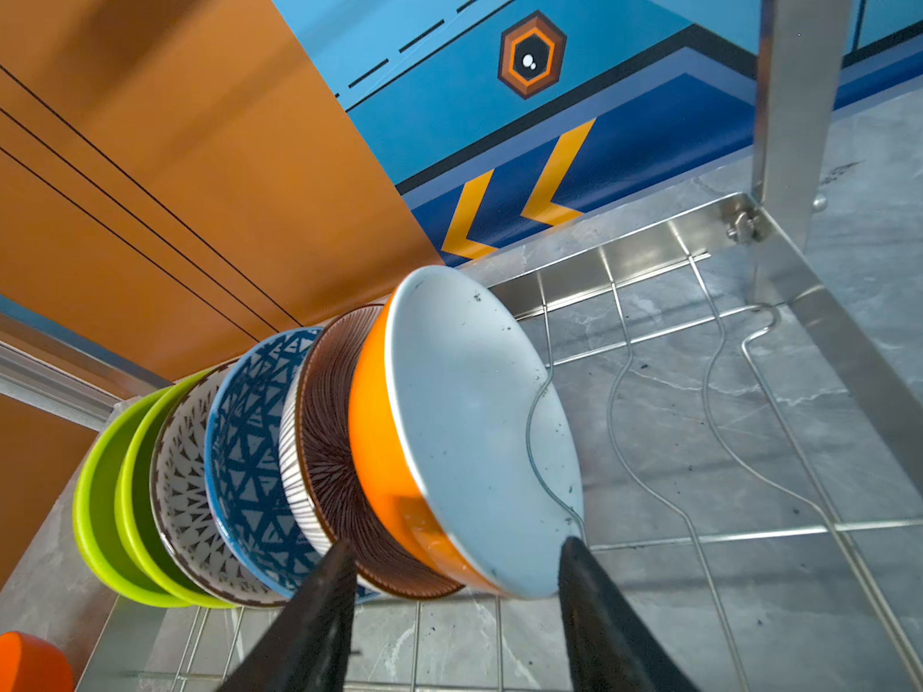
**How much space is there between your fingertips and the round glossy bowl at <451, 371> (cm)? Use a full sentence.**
The Euclidean distance from the gripper fingertips to the round glossy bowl at <451, 371> is 7.6 cm.

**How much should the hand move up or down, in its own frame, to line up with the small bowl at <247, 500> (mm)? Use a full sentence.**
The gripper's vertical error to the small bowl at <247, 500>, expressed in its own frame, is 26 mm down.

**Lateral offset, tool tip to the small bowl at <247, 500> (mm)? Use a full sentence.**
The sideways correction needed to align the end effector with the small bowl at <247, 500> is 78 mm left.

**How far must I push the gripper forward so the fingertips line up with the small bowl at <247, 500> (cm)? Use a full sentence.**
For the fingertips to be even with the small bowl at <247, 500>, the arm must advance 4.0 cm.

